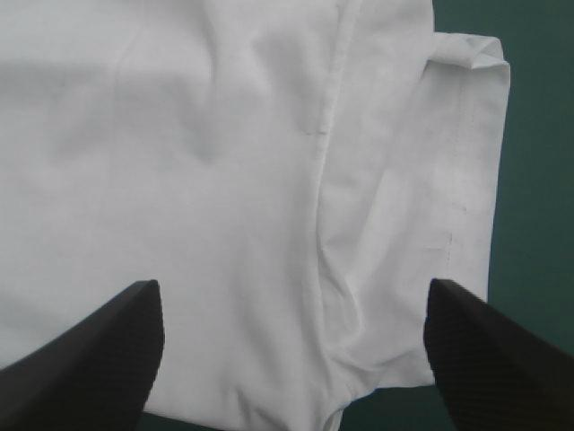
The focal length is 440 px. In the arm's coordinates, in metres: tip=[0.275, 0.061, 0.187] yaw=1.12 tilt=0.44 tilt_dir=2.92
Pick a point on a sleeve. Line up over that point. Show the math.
Sleeve: at (457, 162)
Where the gripper would land: (309, 270)
Error right in the picture ≈ 0.072 m
Error up in the picture ≈ 0.055 m
Picture right, in the arm's axes = (cos(yaw), sin(yaw)) = (cos(1.12), sin(1.12)) = (0.436, 0.900)
Picture up, in the arm's axes = (-sin(yaw), cos(yaw)) = (-0.900, 0.436)
Move = error right * picture right + error up * picture up = 0.072 * (0.436, 0.900) + 0.055 * (-0.900, 0.436) = (-0.018, 0.089) m
Target = tip + move = (0.275, 0.061) + (-0.018, 0.089) = (0.257, 0.150) m
Distance to move = sqrt((-0.018)^2 + 0.089^2) = 0.091 m
Lined up before moving (within 0.02 m)? 0.091 >= 0.02, so no
